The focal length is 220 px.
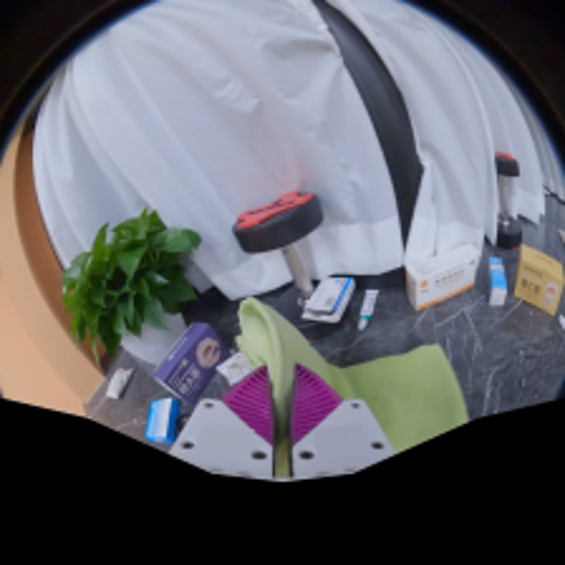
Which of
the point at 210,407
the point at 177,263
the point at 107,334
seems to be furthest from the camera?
the point at 177,263

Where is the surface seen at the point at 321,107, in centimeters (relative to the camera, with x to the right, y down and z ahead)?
(5.9, -26.7, 25.4)

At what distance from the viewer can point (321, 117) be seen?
265mm

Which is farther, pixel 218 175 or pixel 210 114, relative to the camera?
pixel 218 175

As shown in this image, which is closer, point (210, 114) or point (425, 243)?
point (210, 114)

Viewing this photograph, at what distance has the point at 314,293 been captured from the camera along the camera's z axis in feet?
1.45

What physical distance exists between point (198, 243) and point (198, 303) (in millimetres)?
405

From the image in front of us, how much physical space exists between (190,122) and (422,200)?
45.6cm

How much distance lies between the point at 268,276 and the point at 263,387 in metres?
0.45

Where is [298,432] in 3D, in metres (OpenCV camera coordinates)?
(0.007, 0.065, 0.079)

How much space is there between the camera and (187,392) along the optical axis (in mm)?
391

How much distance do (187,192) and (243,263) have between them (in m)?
0.21

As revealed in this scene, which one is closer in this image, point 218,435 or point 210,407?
point 218,435

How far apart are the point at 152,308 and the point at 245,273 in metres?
0.24

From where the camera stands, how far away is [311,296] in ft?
1.51

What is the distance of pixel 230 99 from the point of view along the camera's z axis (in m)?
0.25

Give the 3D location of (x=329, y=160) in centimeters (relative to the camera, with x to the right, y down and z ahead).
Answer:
(7.6, -20.0, 31.9)

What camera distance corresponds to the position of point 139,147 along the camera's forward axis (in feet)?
0.98

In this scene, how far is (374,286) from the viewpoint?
477 mm

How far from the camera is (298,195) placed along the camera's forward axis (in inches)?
14.69

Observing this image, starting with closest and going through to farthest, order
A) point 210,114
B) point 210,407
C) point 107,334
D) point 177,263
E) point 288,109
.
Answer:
point 210,407
point 288,109
point 210,114
point 107,334
point 177,263

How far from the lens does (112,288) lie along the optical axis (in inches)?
13.58

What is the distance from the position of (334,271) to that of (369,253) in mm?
97
